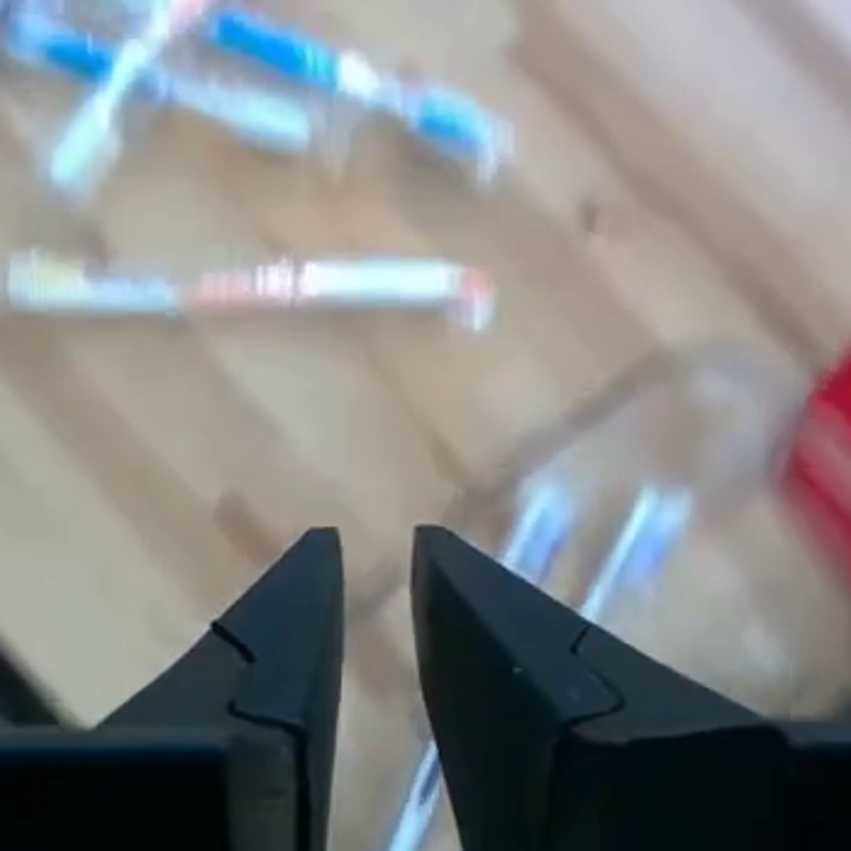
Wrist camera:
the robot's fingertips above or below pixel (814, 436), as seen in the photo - below
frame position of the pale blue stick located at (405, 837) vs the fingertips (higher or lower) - lower
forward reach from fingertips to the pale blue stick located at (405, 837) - 13.1 centimetres
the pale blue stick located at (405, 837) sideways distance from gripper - 2.3 centimetres to the right
